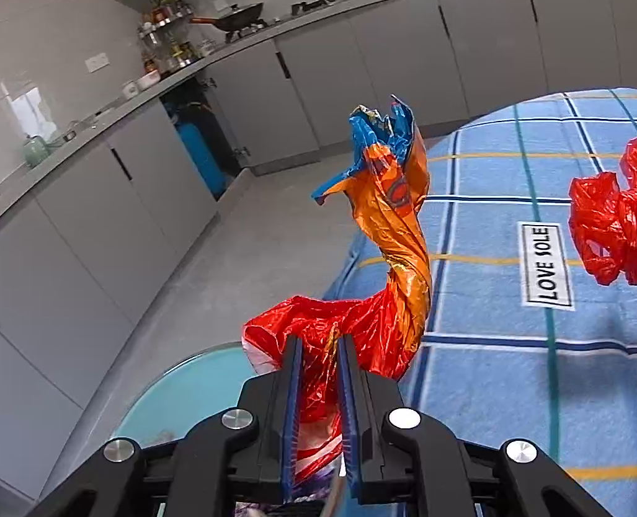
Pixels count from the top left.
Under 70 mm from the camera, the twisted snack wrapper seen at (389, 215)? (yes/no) No
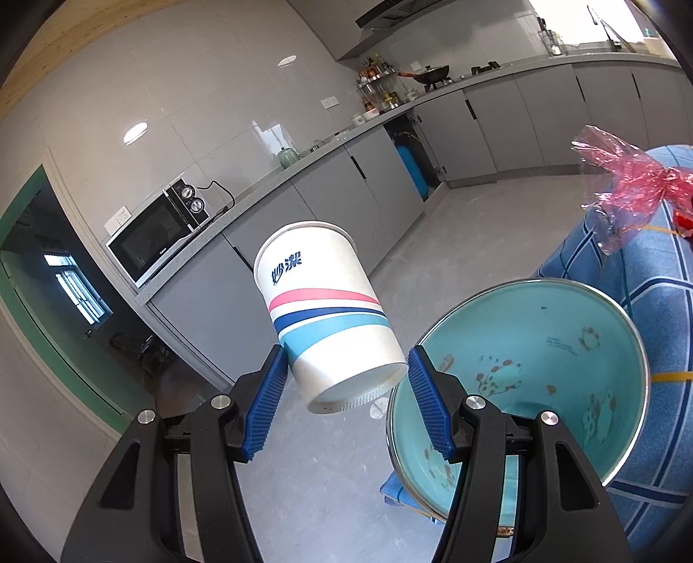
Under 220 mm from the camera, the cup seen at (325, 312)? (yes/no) Yes
